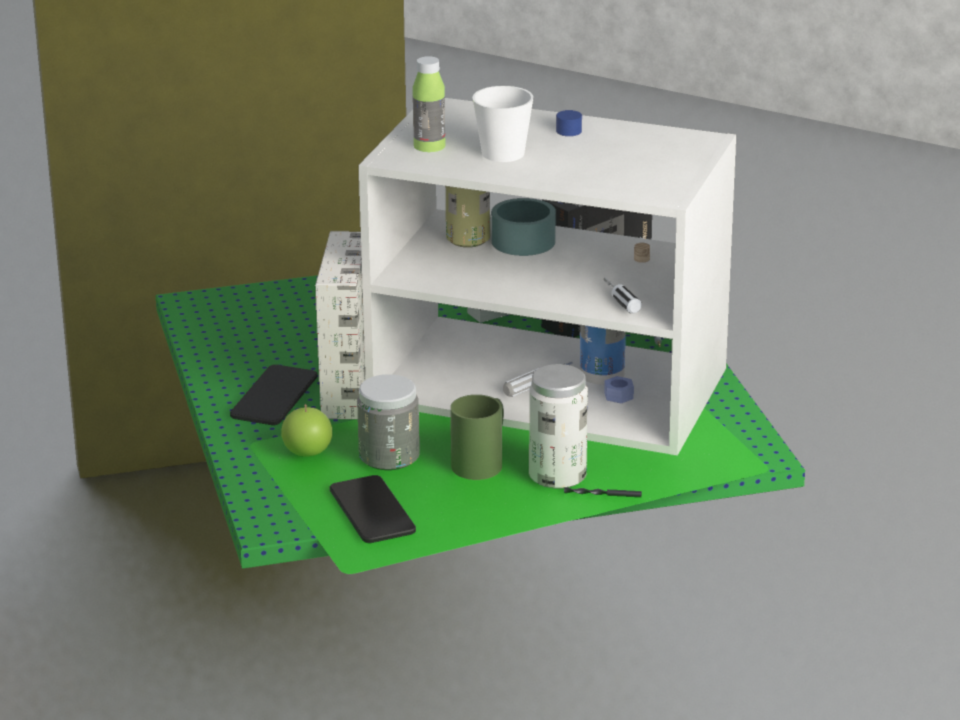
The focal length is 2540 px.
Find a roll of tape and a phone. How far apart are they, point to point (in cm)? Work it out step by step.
Roll of tape: pixel (523, 226), depth ≈ 356.0 cm
Phone: pixel (372, 509), depth ≈ 332.8 cm
Gap across the image ≈ 43.3 cm
Depth gap = 356.0 - 332.8 = 23.2 cm
Distance = sqrt(gap across the image^2 + depth gap^2) = sqrt(43.3^2 + 23.2^2) = 49.1 cm
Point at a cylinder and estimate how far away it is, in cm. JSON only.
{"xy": [642, 252], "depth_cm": 355.2}
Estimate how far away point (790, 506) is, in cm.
483.6
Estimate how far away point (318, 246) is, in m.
4.84
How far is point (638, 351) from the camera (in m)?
3.70
